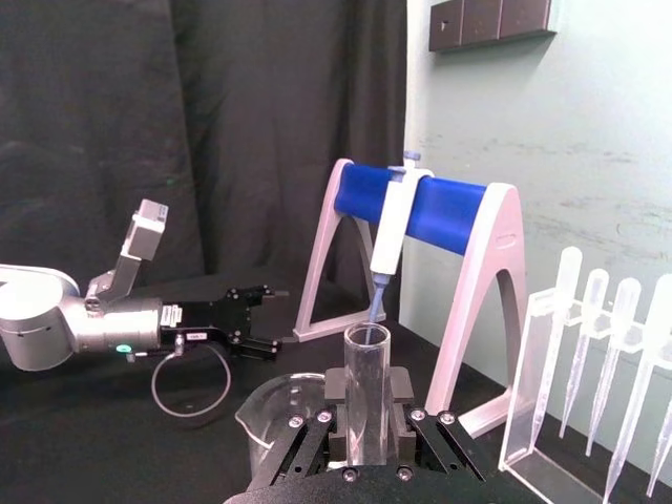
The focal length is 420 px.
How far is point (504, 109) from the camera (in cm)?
79.7
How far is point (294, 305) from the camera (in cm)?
77.6
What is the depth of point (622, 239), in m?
0.660
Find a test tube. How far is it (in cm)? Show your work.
Location: (368, 361)
Edge pixels: (345, 393), (390, 393)
Apparent size = 390 − 345 = 45 px
Actual size ≈ 1.5 cm
Depth = focal length × actual size / apparent size = 420 × 1.5 / 45 = 14.0 cm
